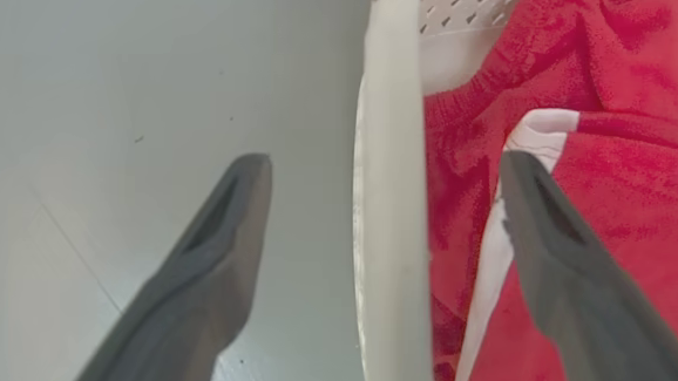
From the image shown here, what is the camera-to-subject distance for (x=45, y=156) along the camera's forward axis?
24.5 centimetres

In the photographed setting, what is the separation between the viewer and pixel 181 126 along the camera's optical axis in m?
0.251

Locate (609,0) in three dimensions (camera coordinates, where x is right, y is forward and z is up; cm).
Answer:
(9.6, 19.1, 6.7)

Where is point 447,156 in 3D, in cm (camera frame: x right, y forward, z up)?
(3.9, 20.6, 1.2)

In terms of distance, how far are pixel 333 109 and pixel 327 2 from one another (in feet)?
0.159

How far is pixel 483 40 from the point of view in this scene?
0.692 feet

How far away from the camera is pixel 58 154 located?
24.5cm

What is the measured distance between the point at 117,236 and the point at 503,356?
0.524 ft

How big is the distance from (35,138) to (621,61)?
8.96 inches

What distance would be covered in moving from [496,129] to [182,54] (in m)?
0.138

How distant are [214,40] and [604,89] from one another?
0.529 ft

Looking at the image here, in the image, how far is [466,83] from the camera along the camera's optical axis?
210 millimetres

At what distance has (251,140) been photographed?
25.4 cm

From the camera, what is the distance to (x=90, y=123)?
0.246 meters

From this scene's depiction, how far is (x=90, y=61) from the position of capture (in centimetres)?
24.5

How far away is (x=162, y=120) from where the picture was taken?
250 mm

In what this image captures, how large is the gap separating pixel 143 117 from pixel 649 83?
0.650 ft

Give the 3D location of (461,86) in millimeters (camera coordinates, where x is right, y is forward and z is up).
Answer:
(46, 211, 39)
